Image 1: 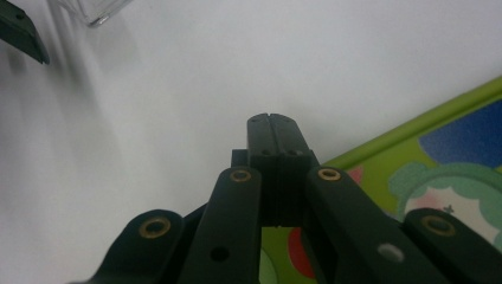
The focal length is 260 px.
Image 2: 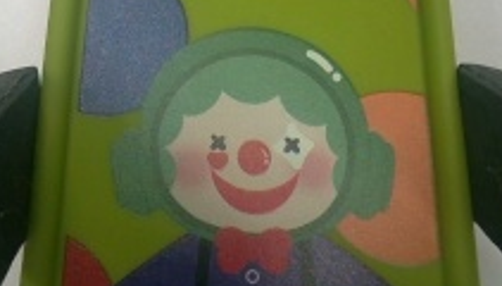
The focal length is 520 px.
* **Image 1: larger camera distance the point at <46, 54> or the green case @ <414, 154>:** the point at <46, 54>
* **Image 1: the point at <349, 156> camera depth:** 11 centimeters
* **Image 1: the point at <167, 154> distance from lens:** 13 centimeters
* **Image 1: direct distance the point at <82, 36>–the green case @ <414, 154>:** 21 centimeters
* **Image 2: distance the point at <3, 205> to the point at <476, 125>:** 7 centimeters
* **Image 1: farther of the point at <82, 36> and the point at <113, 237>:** the point at <82, 36>
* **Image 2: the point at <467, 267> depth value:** 8 centimeters
